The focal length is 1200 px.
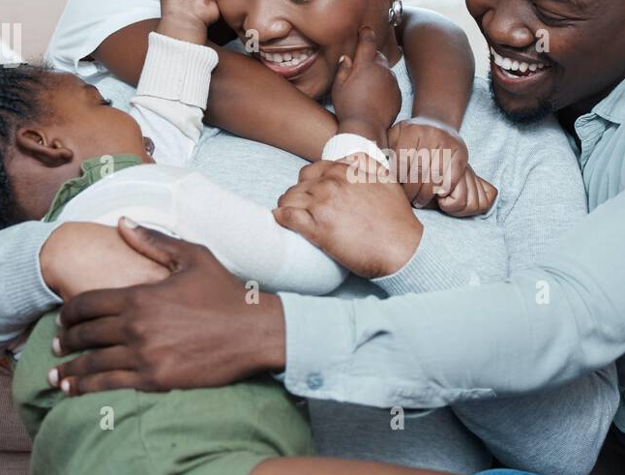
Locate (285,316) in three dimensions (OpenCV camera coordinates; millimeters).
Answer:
(-22, 67, 1025)

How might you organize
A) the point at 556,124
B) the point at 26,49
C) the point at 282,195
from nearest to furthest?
the point at 282,195
the point at 556,124
the point at 26,49

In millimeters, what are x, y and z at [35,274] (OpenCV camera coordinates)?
(-244, 32, 1084)

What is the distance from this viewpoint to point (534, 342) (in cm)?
104

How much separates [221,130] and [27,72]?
0.73ft

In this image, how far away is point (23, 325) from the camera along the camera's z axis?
115 centimetres

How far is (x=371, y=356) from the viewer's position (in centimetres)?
103

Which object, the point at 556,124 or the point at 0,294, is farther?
the point at 556,124

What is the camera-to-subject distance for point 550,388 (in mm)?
1099

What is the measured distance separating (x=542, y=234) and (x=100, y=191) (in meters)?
0.45

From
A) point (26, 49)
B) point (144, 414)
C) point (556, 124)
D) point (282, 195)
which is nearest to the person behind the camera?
point (144, 414)

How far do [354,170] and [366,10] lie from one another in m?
0.27

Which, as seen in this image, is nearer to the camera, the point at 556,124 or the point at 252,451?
the point at 252,451

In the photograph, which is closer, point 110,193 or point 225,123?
point 110,193

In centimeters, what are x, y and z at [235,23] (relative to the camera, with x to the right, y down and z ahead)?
(-9, -24, 137)

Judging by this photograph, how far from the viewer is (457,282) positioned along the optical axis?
45.2 inches

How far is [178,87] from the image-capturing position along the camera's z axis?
133 centimetres

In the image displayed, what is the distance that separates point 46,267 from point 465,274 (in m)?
0.39

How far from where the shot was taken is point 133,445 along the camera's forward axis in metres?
0.98

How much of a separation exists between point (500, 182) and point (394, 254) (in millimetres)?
243

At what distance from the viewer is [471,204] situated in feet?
4.02

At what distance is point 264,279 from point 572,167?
1.40 feet

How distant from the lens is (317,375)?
1018 millimetres
